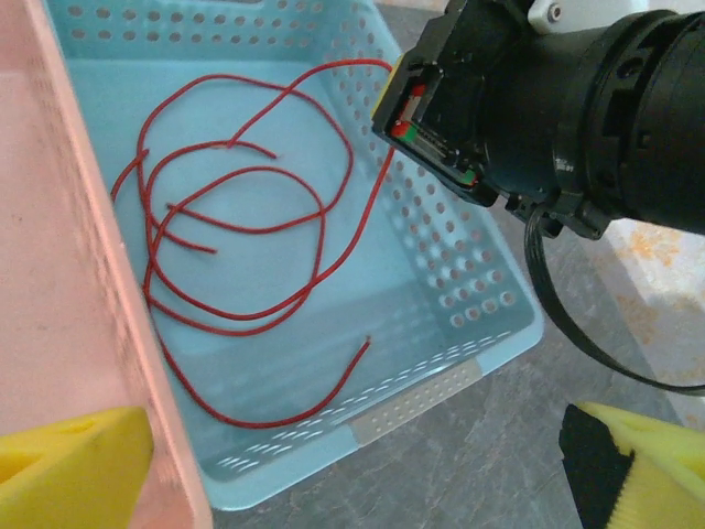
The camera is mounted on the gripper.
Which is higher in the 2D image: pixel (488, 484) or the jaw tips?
the jaw tips
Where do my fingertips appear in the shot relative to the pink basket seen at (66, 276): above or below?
below
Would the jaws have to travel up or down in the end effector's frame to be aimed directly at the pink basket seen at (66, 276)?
down
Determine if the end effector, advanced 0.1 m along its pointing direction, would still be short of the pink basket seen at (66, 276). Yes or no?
yes
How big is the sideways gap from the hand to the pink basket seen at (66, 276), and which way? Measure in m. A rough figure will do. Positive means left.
0.15
